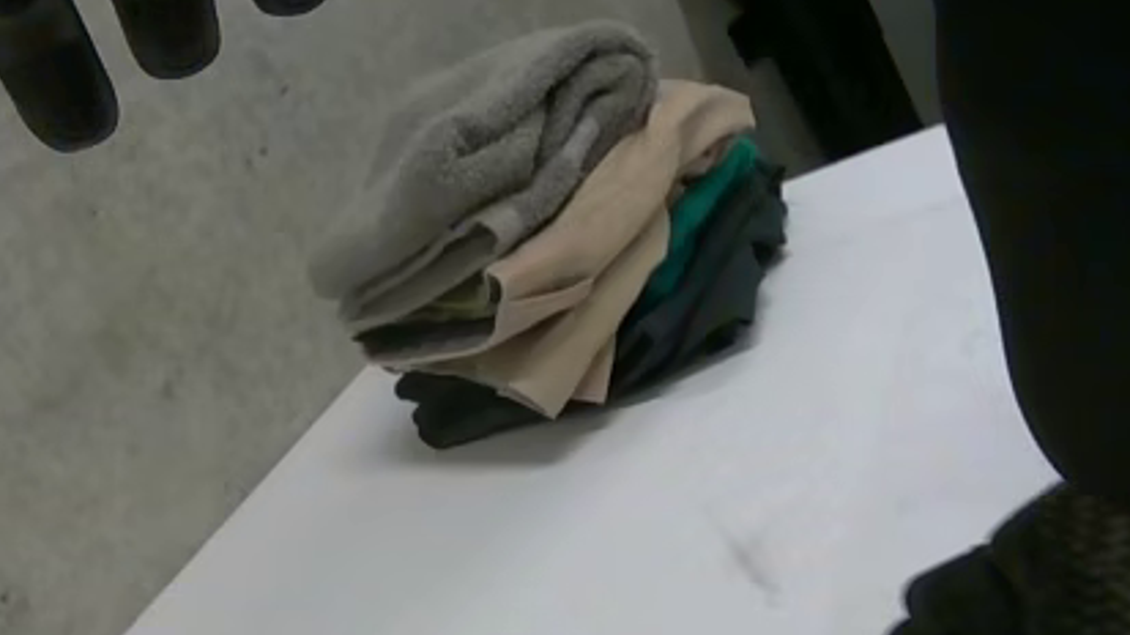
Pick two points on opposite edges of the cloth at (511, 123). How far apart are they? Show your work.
Actual span ≈ 22.6 cm
Edges: (335, 300), (612, 23)
Span in pixels = √((612 − 335)² + (300 − 23)²) = 392 px
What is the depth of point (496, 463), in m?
0.635
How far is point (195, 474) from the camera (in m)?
0.836
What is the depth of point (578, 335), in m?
0.570
